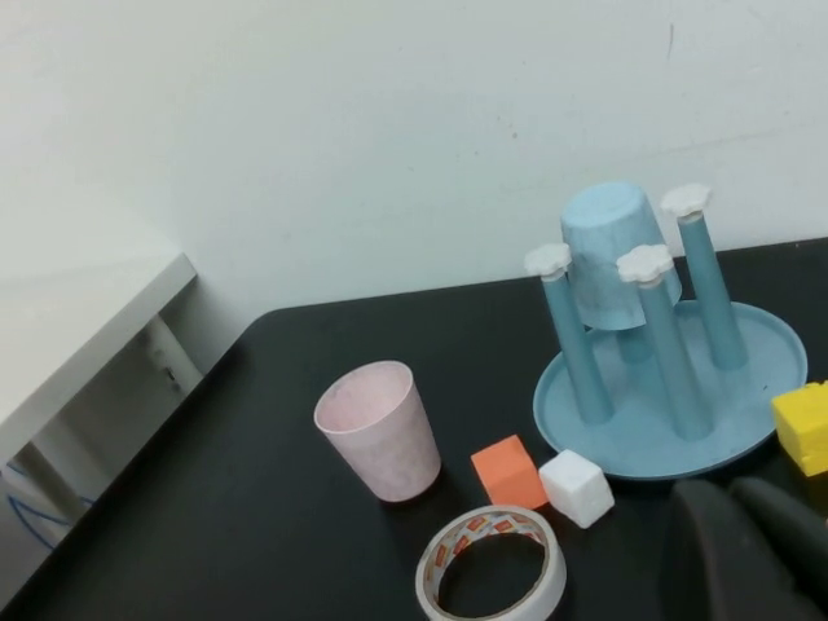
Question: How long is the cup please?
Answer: 3.9 inches or so.

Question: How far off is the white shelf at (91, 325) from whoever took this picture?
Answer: That's 35.6 inches.

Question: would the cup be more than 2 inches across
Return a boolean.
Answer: true

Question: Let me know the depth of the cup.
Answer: It's 19.7 inches away.

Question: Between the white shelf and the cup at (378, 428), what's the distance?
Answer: ~21.0 inches

